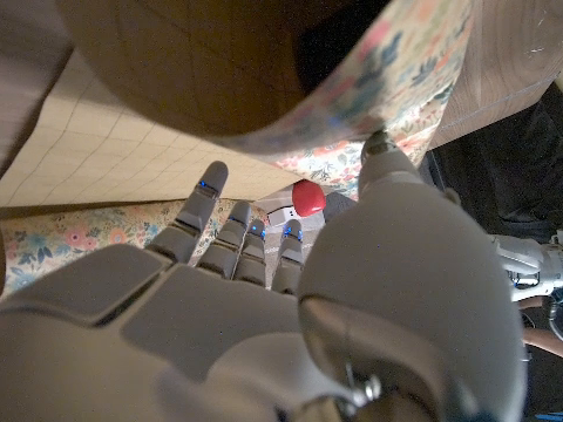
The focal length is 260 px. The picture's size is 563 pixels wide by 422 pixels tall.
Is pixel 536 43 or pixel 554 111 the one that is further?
pixel 554 111

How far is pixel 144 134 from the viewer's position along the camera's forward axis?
0.21 metres

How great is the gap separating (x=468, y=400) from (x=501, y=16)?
0.29 meters

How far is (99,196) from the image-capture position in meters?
0.30

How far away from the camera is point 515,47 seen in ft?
0.93

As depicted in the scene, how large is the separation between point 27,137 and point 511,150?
1400 mm

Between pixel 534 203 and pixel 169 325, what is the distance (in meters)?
1.37

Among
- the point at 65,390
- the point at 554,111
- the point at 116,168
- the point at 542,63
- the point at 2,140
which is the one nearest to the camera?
the point at 65,390

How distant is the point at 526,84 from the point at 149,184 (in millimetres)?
591

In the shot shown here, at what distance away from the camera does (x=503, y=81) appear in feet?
1.24

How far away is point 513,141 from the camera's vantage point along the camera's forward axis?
1.04 m

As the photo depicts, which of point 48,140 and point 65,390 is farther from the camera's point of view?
point 48,140

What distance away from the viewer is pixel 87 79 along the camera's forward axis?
0.15m

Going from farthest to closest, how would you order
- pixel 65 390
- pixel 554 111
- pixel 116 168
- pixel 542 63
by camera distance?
pixel 554 111, pixel 542 63, pixel 116 168, pixel 65 390

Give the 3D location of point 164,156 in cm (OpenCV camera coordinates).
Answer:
(-11.5, -4.9, 25.9)

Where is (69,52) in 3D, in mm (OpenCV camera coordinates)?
(-102, -71, 129)

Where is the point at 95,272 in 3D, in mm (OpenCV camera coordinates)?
(-45, 14, 63)

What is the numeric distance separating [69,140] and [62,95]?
51mm

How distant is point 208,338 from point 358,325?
0.03m

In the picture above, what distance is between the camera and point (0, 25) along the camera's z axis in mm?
109

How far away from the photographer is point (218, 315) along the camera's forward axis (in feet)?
0.20

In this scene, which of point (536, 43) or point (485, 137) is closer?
point (536, 43)

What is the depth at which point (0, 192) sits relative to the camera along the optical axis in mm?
228
